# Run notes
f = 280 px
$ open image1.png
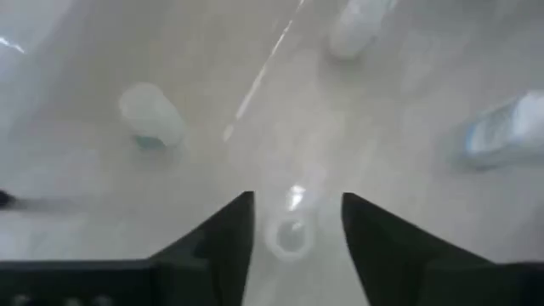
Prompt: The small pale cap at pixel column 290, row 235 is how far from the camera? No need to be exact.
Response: 23 cm

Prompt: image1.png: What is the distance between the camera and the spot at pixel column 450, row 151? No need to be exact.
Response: 26 cm

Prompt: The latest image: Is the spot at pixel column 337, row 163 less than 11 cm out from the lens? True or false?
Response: false

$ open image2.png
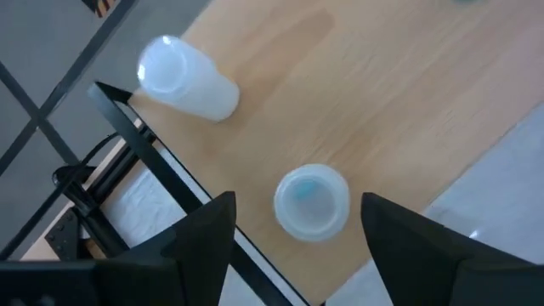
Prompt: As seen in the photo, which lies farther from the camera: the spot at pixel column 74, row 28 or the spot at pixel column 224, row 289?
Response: the spot at pixel column 74, row 28

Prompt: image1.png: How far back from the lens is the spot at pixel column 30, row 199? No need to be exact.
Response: 22 cm

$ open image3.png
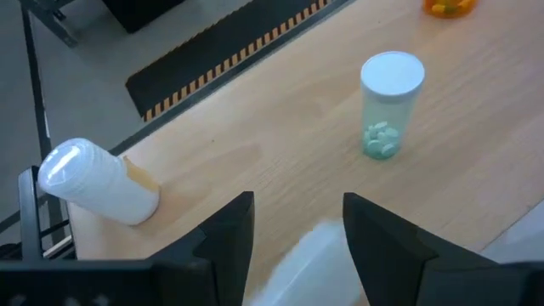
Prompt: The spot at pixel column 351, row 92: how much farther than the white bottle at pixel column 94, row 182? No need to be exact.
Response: 6 cm

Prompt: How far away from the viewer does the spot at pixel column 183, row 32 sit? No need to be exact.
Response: 198 cm

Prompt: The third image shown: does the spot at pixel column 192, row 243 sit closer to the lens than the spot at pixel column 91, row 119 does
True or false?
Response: true

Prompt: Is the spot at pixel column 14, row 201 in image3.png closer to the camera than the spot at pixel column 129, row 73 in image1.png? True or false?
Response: false

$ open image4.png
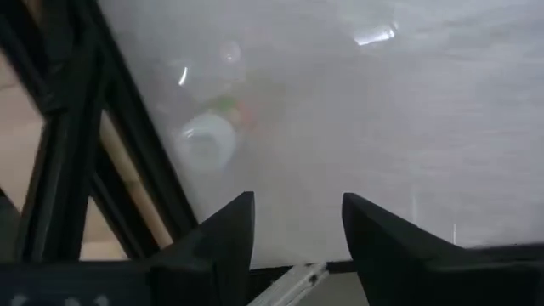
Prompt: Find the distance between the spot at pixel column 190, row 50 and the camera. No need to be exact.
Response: 19 cm

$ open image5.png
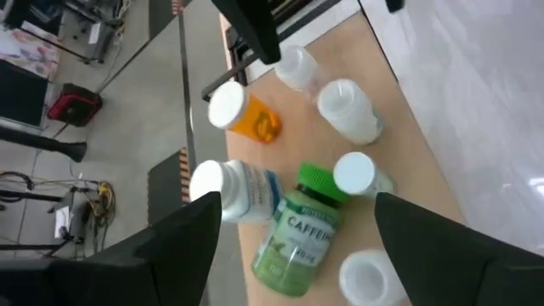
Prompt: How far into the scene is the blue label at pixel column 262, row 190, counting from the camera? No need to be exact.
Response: 24 cm

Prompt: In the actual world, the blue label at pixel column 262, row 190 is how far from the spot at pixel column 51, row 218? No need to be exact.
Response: 355 cm

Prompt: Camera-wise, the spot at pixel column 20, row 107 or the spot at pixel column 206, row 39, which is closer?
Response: the spot at pixel column 206, row 39

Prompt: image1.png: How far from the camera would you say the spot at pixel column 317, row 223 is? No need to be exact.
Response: 24 cm

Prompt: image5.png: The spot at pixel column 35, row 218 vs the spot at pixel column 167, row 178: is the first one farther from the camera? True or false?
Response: true

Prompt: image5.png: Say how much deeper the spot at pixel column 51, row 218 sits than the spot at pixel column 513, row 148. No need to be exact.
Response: 256 cm

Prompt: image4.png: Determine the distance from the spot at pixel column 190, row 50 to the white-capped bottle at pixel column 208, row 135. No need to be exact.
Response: 7 cm

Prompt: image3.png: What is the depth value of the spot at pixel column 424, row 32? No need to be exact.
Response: 21 cm

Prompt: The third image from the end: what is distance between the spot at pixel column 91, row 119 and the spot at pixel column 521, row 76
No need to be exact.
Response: 207 cm

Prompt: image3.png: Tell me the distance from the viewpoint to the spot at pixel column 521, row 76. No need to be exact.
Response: 17 cm

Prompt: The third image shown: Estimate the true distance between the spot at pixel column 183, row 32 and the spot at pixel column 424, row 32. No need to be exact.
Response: 209 cm

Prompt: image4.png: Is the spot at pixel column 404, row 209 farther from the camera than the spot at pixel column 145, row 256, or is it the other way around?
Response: the spot at pixel column 145, row 256

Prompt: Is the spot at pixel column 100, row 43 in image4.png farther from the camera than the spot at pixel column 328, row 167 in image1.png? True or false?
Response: false

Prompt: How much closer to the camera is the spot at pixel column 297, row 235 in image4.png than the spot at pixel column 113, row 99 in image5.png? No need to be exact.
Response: 272 cm

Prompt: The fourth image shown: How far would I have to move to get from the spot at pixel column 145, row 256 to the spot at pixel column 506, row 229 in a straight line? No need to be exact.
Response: 32 cm

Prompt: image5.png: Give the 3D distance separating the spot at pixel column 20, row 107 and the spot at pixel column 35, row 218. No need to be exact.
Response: 166 cm

